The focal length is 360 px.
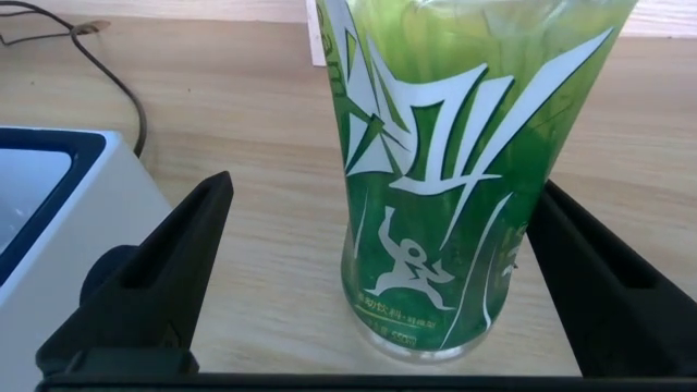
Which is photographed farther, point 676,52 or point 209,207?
point 676,52

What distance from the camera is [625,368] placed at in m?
0.070

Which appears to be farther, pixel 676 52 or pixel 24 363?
pixel 676 52

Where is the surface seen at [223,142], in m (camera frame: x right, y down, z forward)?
(-0.093, -0.040, 0.266)

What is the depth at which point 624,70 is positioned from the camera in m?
0.307

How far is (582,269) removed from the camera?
0.084m

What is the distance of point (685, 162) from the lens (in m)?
0.228

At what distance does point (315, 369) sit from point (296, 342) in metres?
0.015

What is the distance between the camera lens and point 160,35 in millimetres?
408

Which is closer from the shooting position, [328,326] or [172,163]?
[328,326]

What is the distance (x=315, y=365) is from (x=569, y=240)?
0.379 ft

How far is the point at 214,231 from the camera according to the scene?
104 millimetres

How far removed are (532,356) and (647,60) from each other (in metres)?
0.316

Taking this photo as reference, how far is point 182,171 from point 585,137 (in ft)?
0.934

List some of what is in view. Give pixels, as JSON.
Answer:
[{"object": "green bottle", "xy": [457, 163]}]

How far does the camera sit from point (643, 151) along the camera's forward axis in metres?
0.236

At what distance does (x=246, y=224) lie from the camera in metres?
0.211

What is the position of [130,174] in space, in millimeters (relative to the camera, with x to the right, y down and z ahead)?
(-102, -10, 166)
